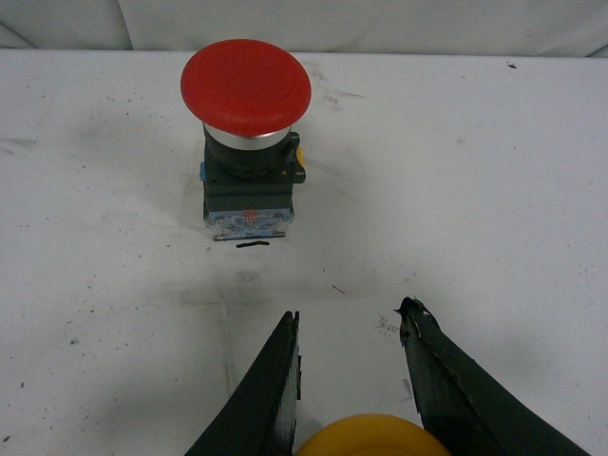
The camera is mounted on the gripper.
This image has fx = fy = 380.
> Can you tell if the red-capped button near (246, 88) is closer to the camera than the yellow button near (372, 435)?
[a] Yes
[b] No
b
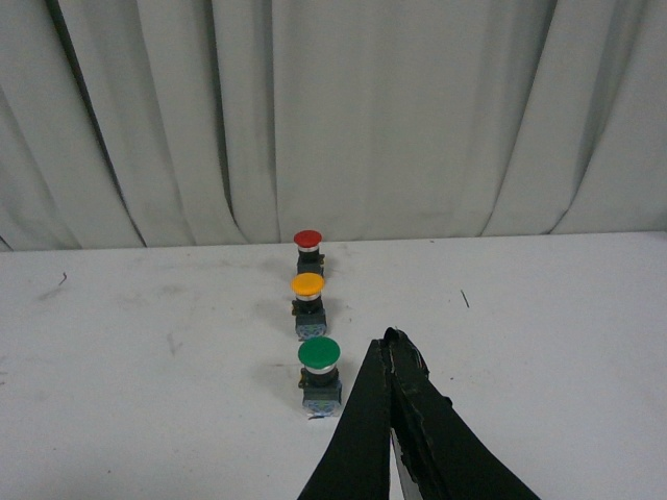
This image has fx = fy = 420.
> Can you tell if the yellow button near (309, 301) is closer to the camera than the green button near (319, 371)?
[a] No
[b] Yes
a
